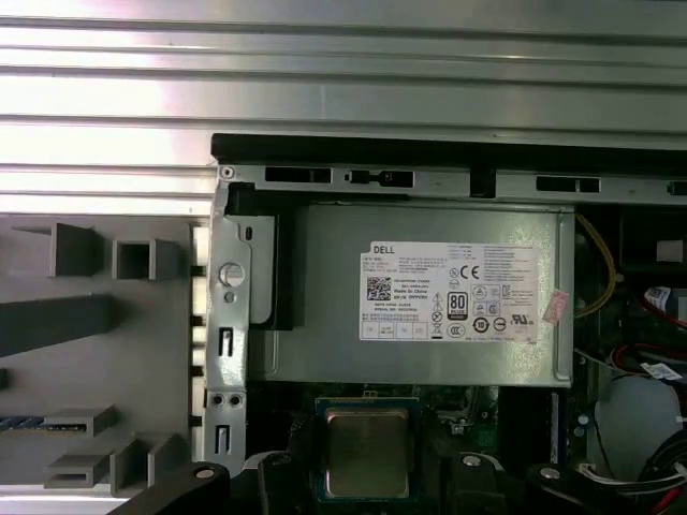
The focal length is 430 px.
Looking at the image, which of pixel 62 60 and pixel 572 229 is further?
pixel 62 60

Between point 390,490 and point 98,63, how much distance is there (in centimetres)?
37.8

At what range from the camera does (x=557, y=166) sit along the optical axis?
173 millimetres

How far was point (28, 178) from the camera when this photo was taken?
1.109 ft

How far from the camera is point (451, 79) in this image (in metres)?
0.35

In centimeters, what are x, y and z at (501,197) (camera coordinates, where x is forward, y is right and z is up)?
(17.7, 6.6, 2.7)

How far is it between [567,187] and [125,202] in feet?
1.03

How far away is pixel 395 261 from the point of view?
7.22 inches

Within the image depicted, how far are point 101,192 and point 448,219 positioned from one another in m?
0.29

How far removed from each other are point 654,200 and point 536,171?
0.05 m

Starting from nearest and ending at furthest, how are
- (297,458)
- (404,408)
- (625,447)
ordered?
(297,458) < (404,408) < (625,447)

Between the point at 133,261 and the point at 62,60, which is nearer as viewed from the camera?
the point at 133,261

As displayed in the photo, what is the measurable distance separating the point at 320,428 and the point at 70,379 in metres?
0.28

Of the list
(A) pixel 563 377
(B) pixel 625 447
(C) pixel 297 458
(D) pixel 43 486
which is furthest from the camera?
(B) pixel 625 447

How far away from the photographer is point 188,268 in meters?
0.33

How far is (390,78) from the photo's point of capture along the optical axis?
345 millimetres

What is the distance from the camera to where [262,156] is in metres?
0.17

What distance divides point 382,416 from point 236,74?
0.30 meters

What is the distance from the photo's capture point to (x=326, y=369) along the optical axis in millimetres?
182

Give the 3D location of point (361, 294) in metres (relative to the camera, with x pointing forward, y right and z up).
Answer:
(0.183, 0.007, -0.014)

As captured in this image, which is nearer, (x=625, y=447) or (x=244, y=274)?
(x=244, y=274)

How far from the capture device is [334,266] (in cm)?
18.3

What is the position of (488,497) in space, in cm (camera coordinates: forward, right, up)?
(9.2, 3.2, -5.1)
